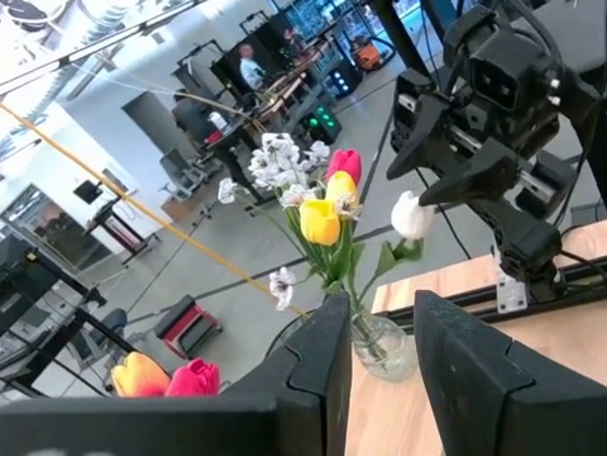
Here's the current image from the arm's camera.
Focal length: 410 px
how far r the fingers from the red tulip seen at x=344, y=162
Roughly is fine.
32 centimetres
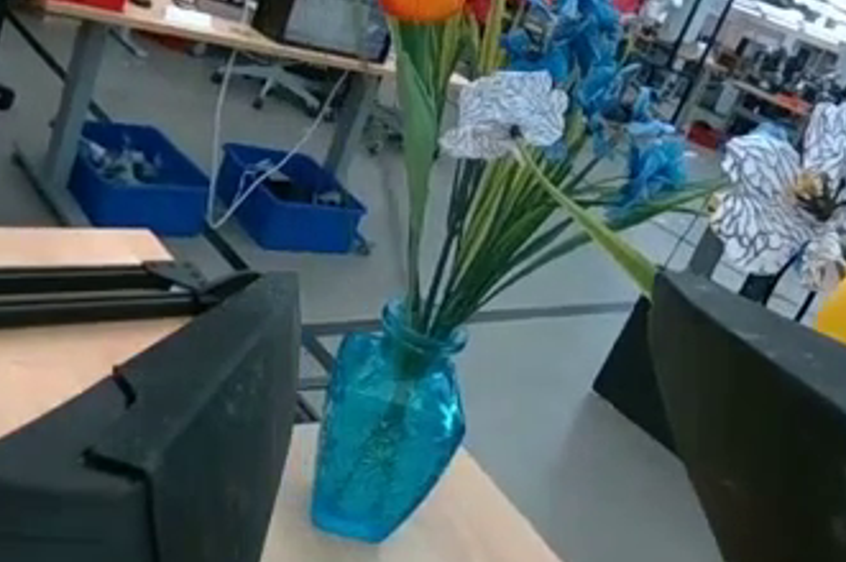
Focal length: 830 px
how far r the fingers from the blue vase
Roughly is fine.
33 centimetres
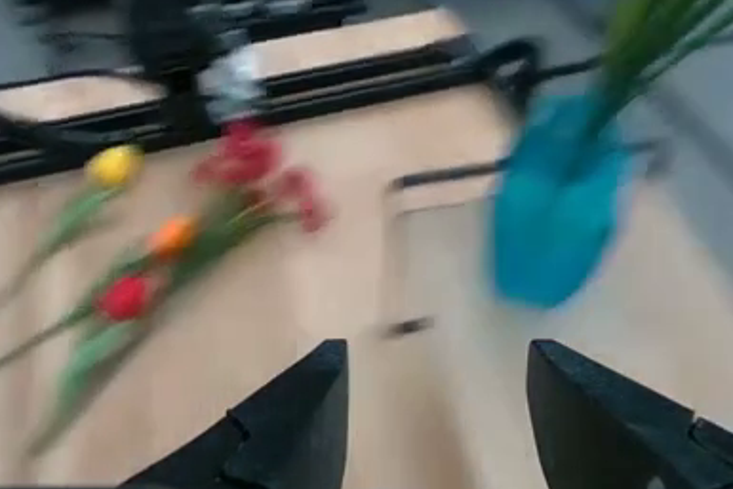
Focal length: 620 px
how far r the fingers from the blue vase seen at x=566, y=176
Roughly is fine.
23 centimetres
